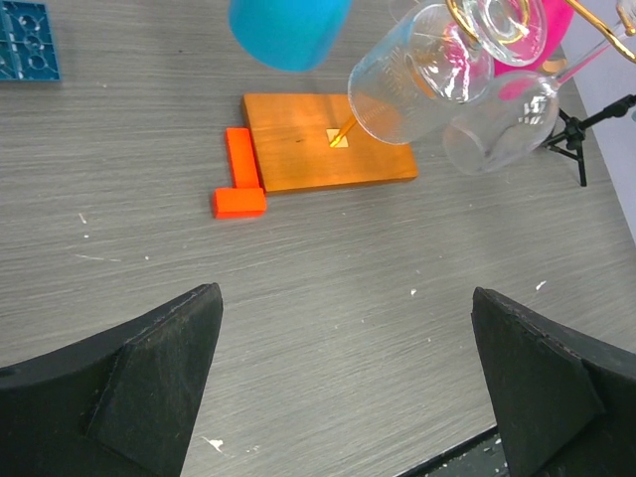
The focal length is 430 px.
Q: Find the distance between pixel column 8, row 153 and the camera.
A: 41.2 centimetres
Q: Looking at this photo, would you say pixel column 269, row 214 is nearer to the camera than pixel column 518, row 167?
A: Yes
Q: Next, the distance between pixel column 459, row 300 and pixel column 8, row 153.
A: 51.8 centimetres
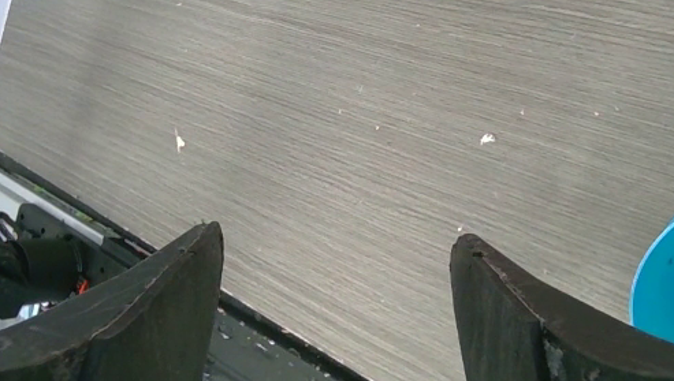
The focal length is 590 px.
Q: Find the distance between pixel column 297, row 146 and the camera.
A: 46.7 centimetres
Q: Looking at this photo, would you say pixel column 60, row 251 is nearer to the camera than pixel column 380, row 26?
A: No
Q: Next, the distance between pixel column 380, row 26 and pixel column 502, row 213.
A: 16.3 centimetres
